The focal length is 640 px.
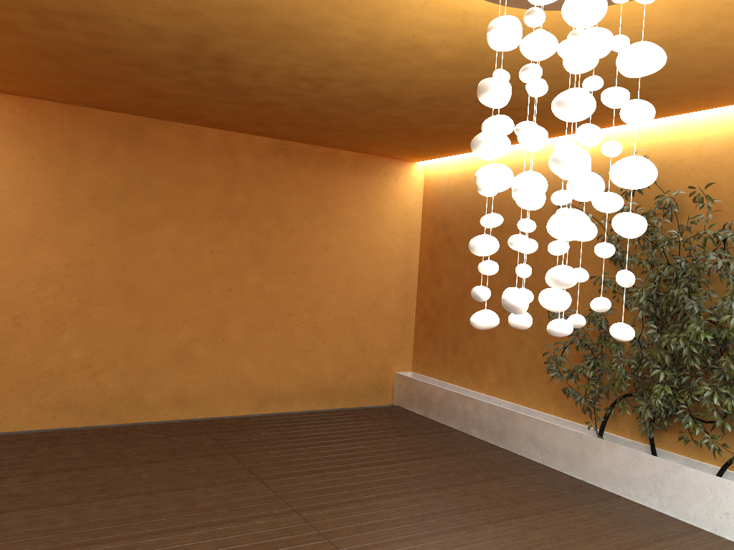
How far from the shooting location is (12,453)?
16.7ft

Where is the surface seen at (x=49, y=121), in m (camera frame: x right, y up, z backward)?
(-2.87, 1.39, -5.76)

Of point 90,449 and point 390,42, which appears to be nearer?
point 390,42

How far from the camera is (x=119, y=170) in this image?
6.08m

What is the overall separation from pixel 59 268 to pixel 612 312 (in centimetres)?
484

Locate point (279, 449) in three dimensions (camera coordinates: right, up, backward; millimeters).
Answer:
(-782, -1554, -5661)

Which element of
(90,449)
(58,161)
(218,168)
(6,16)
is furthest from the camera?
(218,168)

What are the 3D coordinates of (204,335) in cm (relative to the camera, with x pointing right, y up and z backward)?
(-168, -63, -658)

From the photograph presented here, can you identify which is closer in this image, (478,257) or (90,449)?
(90,449)

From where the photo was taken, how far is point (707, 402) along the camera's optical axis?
4256 millimetres

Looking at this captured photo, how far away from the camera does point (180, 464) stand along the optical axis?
5.09 metres

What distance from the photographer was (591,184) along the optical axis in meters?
2.57

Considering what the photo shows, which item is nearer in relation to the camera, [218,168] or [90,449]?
[90,449]

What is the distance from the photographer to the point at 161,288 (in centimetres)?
634

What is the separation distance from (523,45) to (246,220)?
453 centimetres

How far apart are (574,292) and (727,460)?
185 cm

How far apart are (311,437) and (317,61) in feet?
11.7

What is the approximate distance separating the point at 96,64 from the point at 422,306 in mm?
4611

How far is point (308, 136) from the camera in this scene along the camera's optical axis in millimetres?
6629

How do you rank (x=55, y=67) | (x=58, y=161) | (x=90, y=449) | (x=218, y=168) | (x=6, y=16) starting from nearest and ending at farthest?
(x=6, y=16), (x=55, y=67), (x=90, y=449), (x=58, y=161), (x=218, y=168)

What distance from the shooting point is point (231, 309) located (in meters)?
6.71

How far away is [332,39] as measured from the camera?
368 centimetres

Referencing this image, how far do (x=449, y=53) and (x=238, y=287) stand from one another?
3.77 metres
